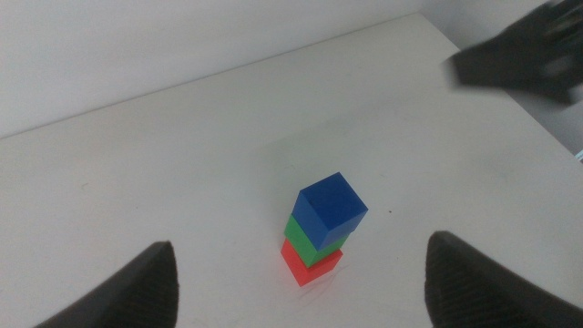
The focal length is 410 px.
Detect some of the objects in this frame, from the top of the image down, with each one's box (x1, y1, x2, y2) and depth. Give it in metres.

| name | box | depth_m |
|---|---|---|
| blue cube | [292, 172, 368, 251] | 0.398 |
| green cube | [284, 215, 348, 267] | 0.448 |
| red cube | [281, 239, 343, 286] | 0.482 |

